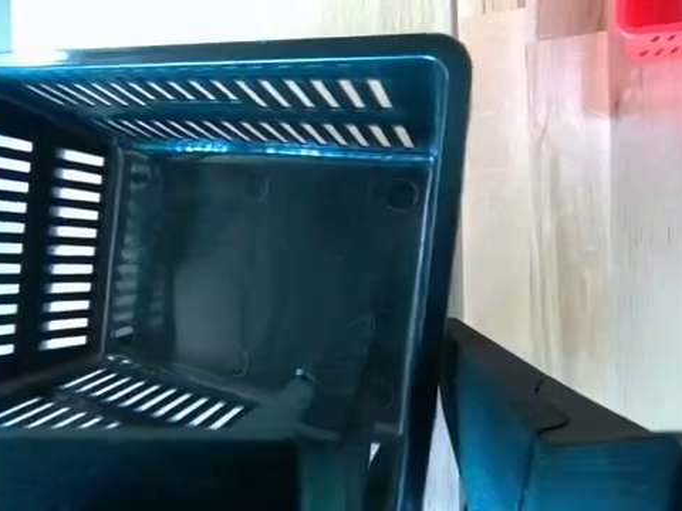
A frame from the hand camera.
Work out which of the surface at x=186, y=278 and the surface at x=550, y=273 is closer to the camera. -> The surface at x=186, y=278 is nearer the lens.
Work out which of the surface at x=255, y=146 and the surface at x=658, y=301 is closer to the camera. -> The surface at x=255, y=146 is nearer the lens.
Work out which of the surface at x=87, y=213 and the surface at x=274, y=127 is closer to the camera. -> The surface at x=274, y=127 is nearer the lens.
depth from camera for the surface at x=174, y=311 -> I'd say 18.0 centimeters.
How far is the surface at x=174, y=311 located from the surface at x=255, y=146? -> My estimate is 7.0 centimeters.
